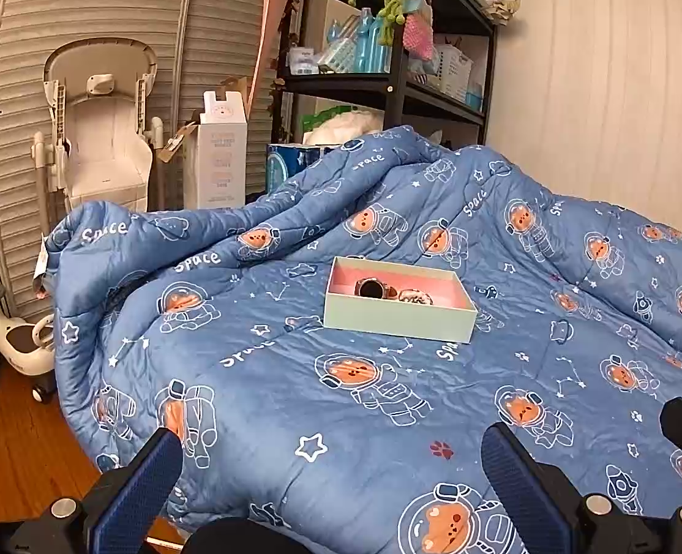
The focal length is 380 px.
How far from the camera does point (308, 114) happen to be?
7.143ft

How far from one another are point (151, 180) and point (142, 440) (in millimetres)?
1254

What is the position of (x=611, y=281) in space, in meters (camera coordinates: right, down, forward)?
(0.552, -0.008, 0.624)

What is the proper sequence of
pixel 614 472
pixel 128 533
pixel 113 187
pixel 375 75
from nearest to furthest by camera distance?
pixel 128 533
pixel 614 472
pixel 375 75
pixel 113 187

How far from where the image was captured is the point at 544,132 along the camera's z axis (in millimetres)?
1356

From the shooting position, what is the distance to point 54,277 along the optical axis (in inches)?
16.18

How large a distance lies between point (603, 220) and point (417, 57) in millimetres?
655

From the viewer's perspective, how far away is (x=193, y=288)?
1.606 feet

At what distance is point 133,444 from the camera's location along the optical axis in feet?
1.136

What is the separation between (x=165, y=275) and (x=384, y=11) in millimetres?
820

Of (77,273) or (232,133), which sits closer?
(77,273)

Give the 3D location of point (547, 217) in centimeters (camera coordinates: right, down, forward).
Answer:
(44.1, -13.9, 71.4)

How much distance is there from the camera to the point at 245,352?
0.392 m

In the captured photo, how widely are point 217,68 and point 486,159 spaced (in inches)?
59.18

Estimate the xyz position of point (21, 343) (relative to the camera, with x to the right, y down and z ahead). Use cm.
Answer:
(-112.5, 19.5, 95.2)

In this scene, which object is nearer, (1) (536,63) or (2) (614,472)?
(2) (614,472)

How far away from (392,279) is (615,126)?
1.323 metres

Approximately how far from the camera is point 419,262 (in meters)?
0.690

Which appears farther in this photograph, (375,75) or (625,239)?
(375,75)

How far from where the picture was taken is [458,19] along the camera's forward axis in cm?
126.9

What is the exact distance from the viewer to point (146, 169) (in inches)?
50.46

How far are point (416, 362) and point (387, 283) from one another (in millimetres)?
209

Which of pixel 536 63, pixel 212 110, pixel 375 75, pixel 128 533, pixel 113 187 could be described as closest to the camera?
pixel 128 533
